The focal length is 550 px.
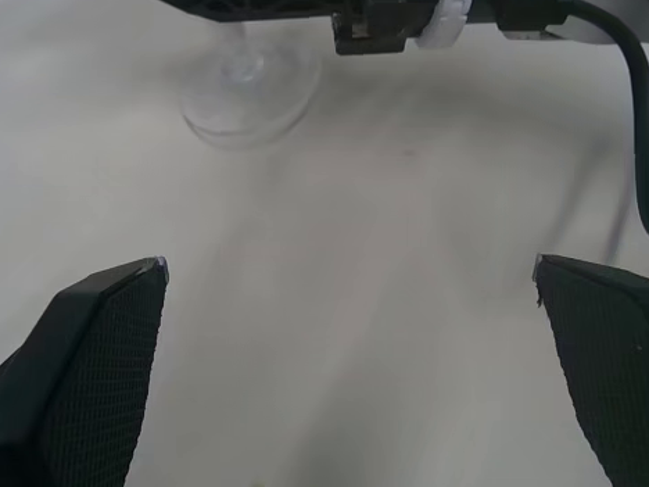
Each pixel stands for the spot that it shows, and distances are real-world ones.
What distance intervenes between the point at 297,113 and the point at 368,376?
0.13 metres

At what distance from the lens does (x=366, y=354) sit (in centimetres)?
19.2

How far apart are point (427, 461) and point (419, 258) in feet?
0.26

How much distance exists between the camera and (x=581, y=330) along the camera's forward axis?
8.9cm

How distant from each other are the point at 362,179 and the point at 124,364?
0.574ft

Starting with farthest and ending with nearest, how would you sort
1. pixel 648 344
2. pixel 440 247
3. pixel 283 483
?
pixel 440 247 > pixel 283 483 > pixel 648 344

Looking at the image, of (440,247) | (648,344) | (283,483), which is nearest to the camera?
(648,344)

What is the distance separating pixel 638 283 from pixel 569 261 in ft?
0.07

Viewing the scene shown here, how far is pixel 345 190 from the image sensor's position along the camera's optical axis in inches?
9.30

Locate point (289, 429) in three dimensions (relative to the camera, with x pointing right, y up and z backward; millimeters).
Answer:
(-11, -57, -170)

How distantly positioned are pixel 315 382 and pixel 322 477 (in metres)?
0.03

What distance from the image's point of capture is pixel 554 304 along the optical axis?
0.10m

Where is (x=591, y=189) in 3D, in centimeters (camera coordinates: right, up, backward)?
(12.8, 2.6, -26.4)

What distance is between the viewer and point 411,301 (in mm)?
209

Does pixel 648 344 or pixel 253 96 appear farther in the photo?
pixel 253 96

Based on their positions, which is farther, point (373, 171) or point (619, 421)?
point (373, 171)

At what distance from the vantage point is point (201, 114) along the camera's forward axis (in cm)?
24.3

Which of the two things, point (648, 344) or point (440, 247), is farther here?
point (440, 247)

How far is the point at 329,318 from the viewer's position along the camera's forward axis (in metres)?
0.20

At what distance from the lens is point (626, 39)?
0.603ft

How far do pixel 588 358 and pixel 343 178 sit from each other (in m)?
0.16

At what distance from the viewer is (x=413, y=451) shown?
0.18m

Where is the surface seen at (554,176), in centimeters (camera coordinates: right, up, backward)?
(11.0, 3.2, -26.5)
